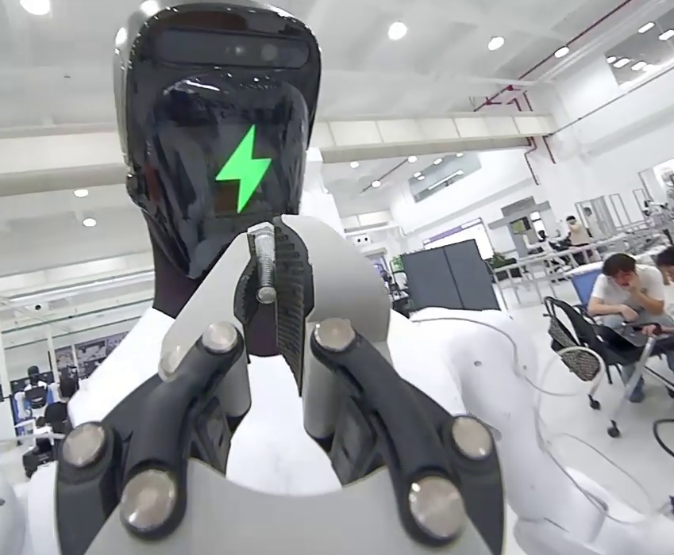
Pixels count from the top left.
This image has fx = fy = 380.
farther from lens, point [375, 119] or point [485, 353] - Point [375, 119]
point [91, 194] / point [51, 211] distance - 0.61 metres
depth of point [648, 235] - 5.25 metres
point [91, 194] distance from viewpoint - 5.27 metres
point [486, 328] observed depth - 0.41 metres
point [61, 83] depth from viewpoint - 3.78 metres
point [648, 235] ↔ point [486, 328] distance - 6.31 metres
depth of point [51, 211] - 5.13 metres
